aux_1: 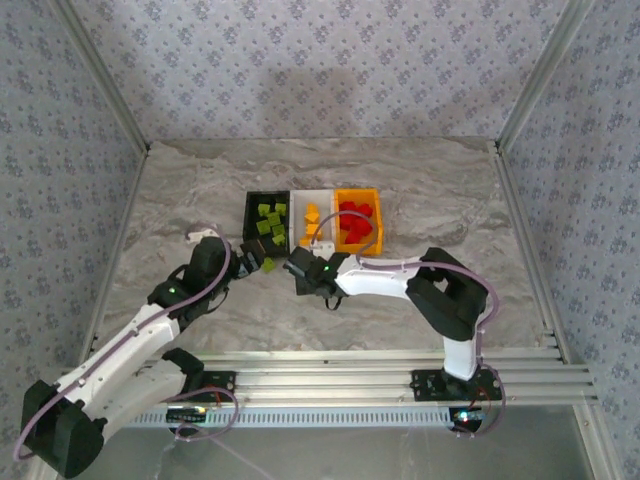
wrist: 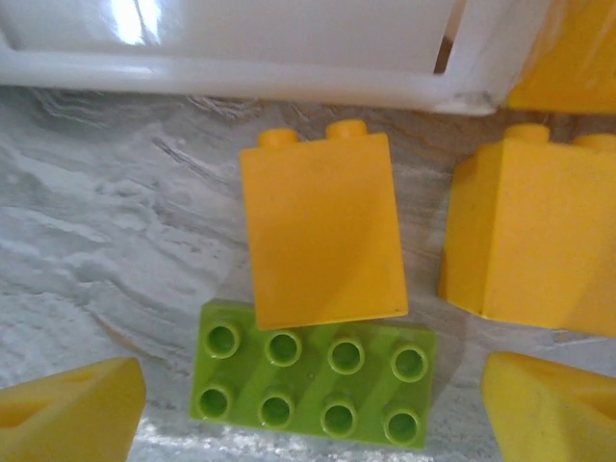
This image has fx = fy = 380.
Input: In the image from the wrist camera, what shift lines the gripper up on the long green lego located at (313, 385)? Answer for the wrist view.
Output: 0.0 cm left, then 0.6 cm down
